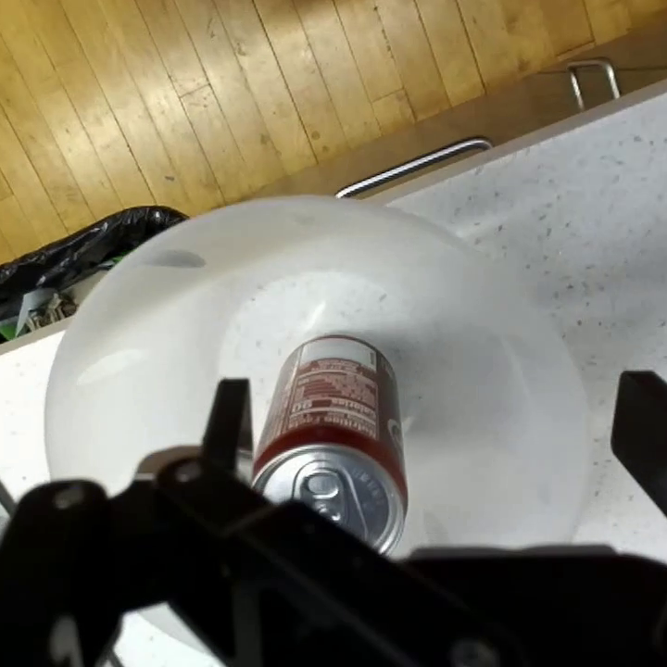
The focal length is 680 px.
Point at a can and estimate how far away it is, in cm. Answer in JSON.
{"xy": [326, 464], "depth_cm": 22.4}
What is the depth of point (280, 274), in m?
0.314
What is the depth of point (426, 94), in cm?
108.5
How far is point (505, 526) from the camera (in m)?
0.286
